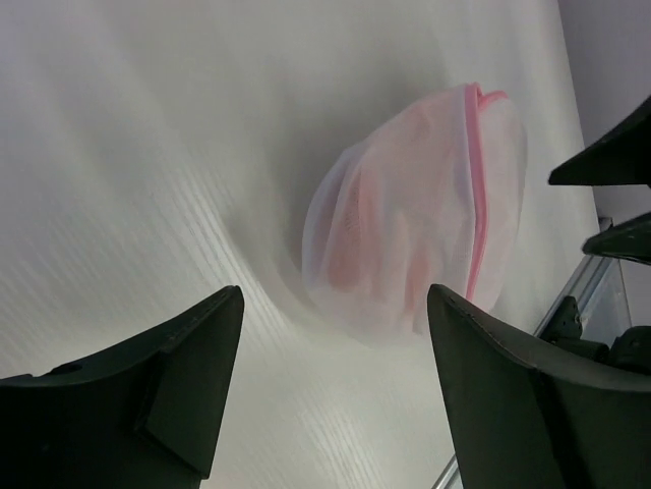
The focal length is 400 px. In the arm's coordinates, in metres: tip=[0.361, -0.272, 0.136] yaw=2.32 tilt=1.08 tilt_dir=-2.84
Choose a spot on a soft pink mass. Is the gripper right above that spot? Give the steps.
Soft pink mass: pixel (351, 239)
Spot straight below the gripper: (213, 283)
Gap right in the picture: about 0.061 m
Gap up in the picture: about 0.027 m
Picture right, in the arm's axes = (cos(yaw), sin(yaw)) = (cos(2.32), sin(2.32)) = (-0.681, 0.732)
Picture up, in the arm's axes = (-sin(yaw), cos(yaw)) = (-0.732, -0.681)
Move = gap right * picture right + gap up * picture up = 0.061 * (-0.681, 0.732) + 0.027 * (-0.732, -0.681) = (-0.061, 0.026) m
Target = tip + move = (0.361, -0.272) + (-0.061, 0.026) = (0.300, -0.246) m
Length of the move = sqrt((-0.061)^2 + 0.026^2) = 0.066 m
Lined up (within 0.02 m)? 0.066 >= 0.02, so no
